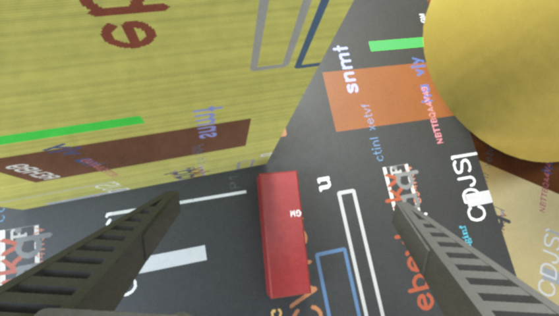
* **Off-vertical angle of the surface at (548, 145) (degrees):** 5
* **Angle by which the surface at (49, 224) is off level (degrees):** 0
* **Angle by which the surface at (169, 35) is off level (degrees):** 90
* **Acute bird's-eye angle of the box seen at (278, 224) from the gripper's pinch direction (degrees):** 81
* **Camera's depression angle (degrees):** 74
